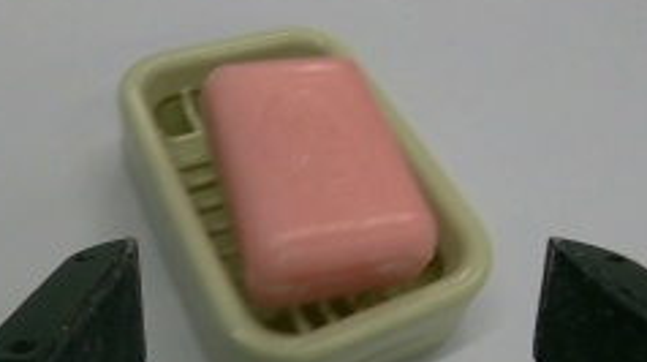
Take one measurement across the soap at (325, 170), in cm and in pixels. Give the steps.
Actual span: about 5.2 cm
Endpoints: (226, 196), (400, 152)
Span in the image = sqrt((400 - 226)^2 + (196 - 152)^2) = 179 px
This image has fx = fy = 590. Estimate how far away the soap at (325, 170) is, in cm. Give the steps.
Depth = focal length * actual span / span in the image = 590 * 5.2 / 179 = 17.1 cm
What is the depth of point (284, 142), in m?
0.170
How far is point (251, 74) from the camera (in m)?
0.183
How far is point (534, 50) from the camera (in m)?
0.280
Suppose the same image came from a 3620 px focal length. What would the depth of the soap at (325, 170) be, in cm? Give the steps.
Depth = focal length * actual span / span in the image = 3620 * 5.2 / 179 = 105.2 cm
